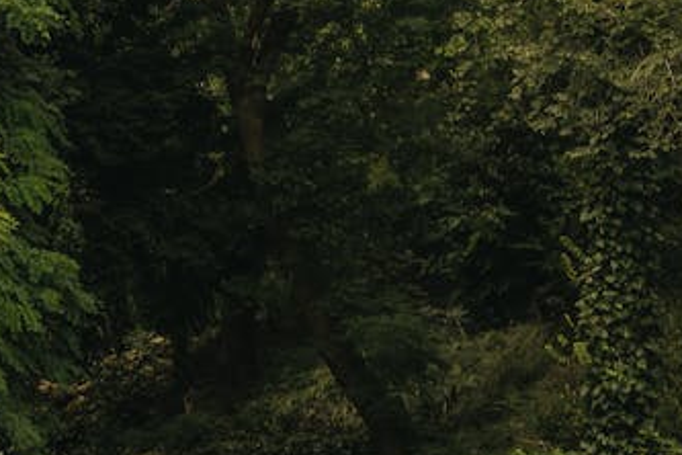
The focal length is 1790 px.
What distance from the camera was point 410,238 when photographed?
28.0m

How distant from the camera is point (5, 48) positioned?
2155cm

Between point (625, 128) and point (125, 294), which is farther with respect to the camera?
point (125, 294)

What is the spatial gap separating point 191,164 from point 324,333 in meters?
3.37

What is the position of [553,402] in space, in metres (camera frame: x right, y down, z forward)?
(2.97, 2.46, 25.30)

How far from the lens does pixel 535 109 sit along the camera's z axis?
2237cm

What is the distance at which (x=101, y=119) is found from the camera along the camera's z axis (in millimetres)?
26068

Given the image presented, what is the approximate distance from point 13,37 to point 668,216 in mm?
12124

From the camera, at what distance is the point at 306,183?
26.4 meters

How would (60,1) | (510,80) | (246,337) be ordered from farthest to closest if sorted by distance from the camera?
(246,337) → (510,80) → (60,1)

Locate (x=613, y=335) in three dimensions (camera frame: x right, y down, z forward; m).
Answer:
(3.35, 1.33, 22.40)

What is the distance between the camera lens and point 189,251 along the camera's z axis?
1043 inches

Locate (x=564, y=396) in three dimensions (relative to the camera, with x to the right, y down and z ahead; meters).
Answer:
(3.08, 2.35, 25.07)

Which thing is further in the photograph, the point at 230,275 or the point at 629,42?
the point at 230,275

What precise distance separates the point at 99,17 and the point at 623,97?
8.41 meters

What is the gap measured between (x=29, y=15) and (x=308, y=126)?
764 centimetres

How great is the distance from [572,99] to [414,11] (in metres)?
4.69

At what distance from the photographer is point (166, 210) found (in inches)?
1054

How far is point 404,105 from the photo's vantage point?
26.7 metres

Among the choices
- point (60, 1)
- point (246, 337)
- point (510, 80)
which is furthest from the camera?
point (246, 337)

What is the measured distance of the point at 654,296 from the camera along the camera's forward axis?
2250 cm

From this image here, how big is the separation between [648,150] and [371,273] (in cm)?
705

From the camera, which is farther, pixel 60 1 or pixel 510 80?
pixel 510 80
